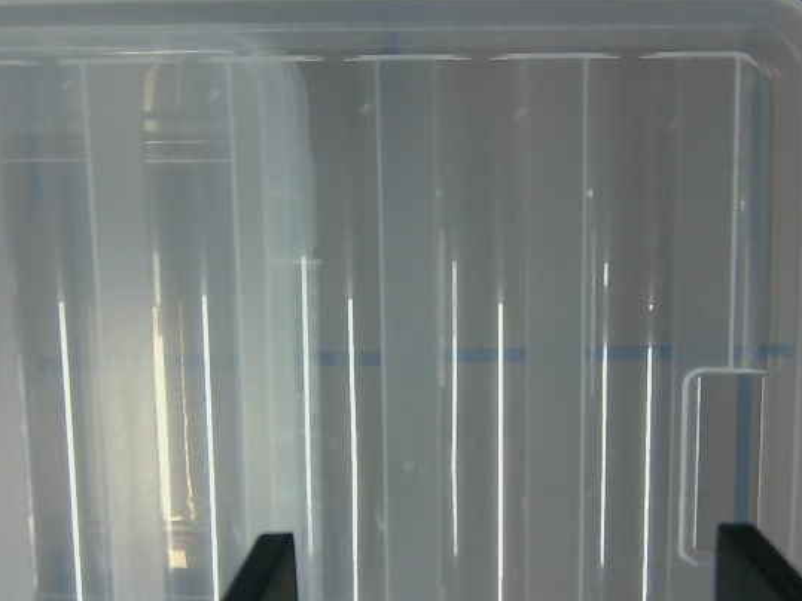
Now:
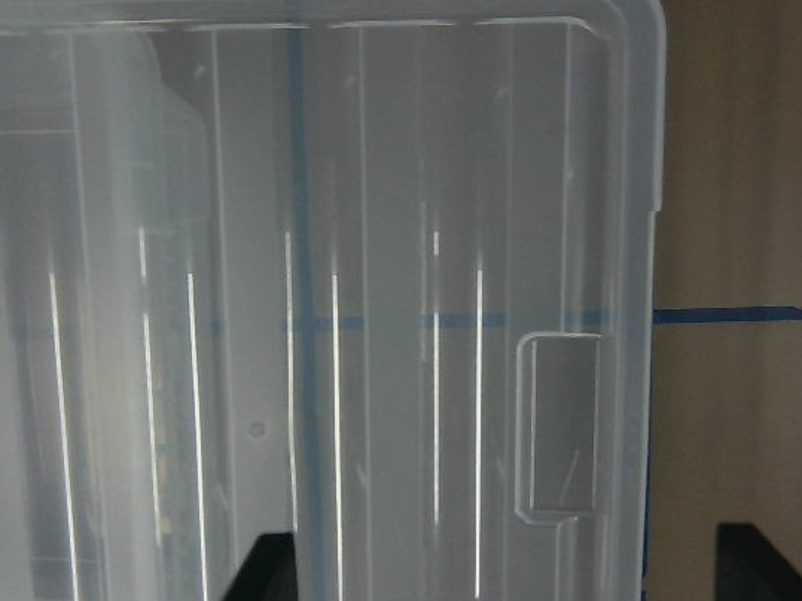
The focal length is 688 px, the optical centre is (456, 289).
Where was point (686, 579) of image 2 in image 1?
out of view
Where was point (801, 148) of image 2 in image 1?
out of view
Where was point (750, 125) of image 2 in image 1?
out of view
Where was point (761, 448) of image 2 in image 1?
out of view
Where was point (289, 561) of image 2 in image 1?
on the gripper
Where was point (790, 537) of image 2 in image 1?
out of view
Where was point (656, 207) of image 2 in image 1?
out of view
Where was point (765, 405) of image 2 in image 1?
out of view
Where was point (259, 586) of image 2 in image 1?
on the gripper
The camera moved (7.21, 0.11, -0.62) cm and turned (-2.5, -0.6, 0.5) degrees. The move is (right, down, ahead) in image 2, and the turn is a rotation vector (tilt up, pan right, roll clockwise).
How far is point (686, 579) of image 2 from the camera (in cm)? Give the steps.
In image 1: out of view, so can't triangulate
Estimated depth ≈ 51.1 cm
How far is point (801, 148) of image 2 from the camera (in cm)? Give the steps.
In image 1: out of view, so can't triangulate
Estimated depth ≈ 47.1 cm
